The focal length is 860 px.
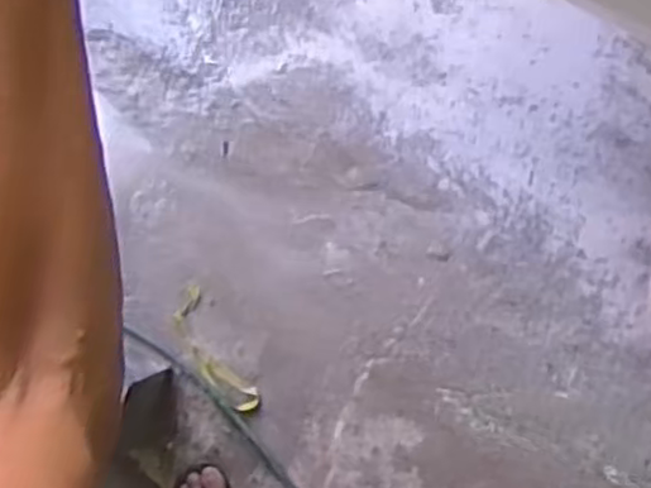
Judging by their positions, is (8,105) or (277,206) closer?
(8,105)

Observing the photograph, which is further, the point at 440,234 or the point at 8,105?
the point at 440,234

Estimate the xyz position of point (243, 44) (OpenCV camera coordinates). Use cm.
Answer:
(-12.9, -31.3, 135.3)

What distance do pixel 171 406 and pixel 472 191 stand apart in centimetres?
56.2

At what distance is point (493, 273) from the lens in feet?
4.345

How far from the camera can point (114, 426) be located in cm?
35.2

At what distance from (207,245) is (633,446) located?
2.326ft

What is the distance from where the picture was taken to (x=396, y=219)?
52.53 inches

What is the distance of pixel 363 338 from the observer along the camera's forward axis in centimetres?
132.2

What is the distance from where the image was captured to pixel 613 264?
1334 millimetres

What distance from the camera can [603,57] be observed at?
1.348 meters

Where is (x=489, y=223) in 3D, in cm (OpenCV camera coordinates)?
(25.2, -3.2, 133.4)

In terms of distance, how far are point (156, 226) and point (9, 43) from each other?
1001mm

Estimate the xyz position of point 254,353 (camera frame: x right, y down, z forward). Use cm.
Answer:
(-10.8, 16.7, 131.3)

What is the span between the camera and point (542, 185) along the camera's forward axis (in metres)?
1.345

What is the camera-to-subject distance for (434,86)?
4.441 feet

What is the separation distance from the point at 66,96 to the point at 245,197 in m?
0.995

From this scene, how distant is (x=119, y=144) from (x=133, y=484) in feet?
1.649

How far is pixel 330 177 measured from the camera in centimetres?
133.7

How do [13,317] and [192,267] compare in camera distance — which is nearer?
[13,317]

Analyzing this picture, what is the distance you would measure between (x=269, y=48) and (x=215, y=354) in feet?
1.592
